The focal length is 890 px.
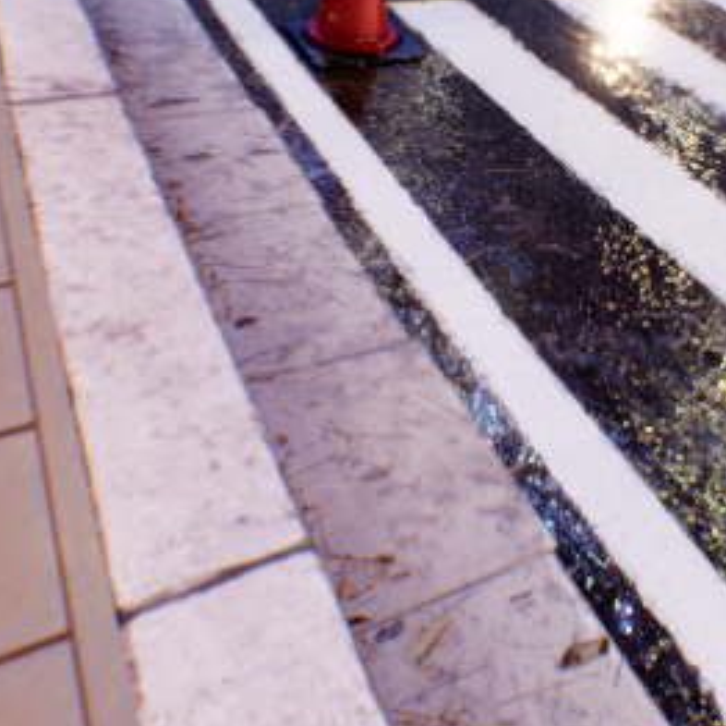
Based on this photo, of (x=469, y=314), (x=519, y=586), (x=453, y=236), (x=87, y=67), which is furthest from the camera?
(x=87, y=67)

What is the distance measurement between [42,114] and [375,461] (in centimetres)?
113

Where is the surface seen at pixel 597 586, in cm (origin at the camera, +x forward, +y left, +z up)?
(143, -37, -34)

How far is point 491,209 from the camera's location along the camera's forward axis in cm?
224

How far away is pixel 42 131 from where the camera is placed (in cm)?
203

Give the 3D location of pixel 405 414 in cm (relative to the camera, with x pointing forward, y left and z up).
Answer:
(169, -9, -8)

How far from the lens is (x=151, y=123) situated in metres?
2.48

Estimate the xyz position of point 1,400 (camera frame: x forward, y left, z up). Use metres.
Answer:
(1.43, 0.49, -0.03)

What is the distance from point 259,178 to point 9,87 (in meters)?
0.59

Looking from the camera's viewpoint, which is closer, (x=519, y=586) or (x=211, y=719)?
(x=211, y=719)

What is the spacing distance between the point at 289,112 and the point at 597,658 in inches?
70.7

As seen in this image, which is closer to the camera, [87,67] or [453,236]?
[453,236]

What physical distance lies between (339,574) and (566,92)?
1.94 metres

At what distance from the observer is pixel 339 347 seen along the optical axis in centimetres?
182

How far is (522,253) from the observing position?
2.09 meters

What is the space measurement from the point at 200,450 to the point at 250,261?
2.44 ft

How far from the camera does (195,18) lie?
3087mm

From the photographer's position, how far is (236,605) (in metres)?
1.18

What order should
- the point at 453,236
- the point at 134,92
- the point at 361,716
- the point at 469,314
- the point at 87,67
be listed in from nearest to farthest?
the point at 361,716 < the point at 469,314 < the point at 453,236 < the point at 87,67 < the point at 134,92

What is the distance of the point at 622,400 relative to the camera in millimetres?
1729

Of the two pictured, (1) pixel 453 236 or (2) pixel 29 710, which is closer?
(2) pixel 29 710

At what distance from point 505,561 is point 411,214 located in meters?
1.01

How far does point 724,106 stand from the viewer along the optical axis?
2.78 meters
